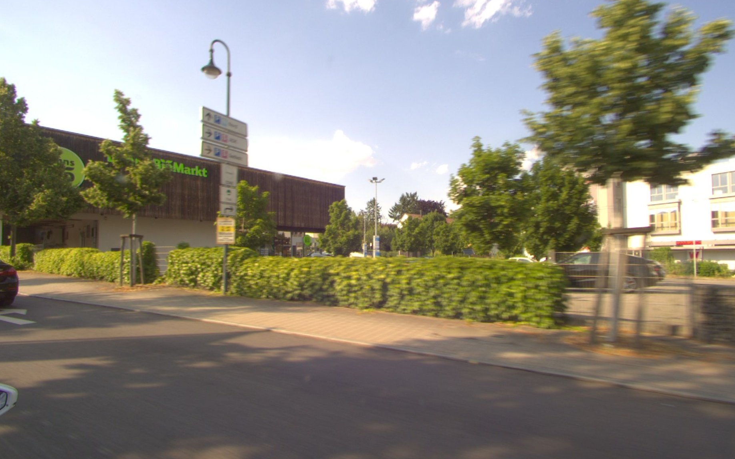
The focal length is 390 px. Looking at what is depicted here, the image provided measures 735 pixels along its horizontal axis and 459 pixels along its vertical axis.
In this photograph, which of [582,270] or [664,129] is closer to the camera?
[664,129]

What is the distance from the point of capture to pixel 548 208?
19905 mm

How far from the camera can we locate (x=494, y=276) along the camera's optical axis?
279 inches

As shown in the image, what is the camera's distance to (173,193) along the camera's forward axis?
33431 mm

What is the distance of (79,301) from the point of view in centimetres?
985

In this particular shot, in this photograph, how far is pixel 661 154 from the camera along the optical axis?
5775mm

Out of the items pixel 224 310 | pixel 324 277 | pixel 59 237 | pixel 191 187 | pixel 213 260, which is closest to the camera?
pixel 224 310

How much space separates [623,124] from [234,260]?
9.11 meters

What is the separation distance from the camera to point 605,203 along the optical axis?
55.1m

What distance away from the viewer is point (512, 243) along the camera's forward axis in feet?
47.8

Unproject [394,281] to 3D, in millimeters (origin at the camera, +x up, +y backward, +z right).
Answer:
(-1041, -8098, 550)

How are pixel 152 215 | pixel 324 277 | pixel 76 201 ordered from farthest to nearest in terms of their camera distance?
pixel 152 215 > pixel 76 201 > pixel 324 277

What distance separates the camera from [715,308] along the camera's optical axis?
563 cm

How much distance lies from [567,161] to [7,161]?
26932 mm

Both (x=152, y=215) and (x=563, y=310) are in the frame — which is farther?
(x=152, y=215)

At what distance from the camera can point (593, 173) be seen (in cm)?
574

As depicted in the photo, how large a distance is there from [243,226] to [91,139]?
45.5 ft

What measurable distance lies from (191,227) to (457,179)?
102ft

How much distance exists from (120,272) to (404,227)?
30.5 metres

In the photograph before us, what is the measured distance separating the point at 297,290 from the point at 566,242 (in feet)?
52.0

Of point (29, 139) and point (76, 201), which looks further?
point (76, 201)

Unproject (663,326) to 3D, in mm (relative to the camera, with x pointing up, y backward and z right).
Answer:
(-1651, -6949, 5232)

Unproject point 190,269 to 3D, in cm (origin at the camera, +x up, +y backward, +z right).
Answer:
(-115, -1162, -526)
